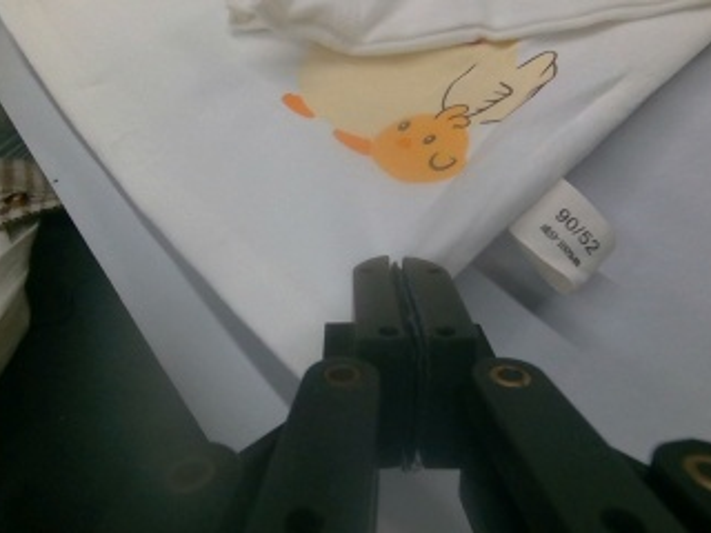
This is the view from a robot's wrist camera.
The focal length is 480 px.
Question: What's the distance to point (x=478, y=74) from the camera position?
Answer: 6.2 inches

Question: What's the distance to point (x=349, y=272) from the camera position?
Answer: 4.8 inches

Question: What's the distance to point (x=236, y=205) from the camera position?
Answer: 6.0 inches

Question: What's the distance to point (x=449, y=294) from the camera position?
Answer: 3.5 inches

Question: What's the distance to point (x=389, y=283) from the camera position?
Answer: 3.7 inches

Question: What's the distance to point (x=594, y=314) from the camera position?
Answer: 5.0 inches

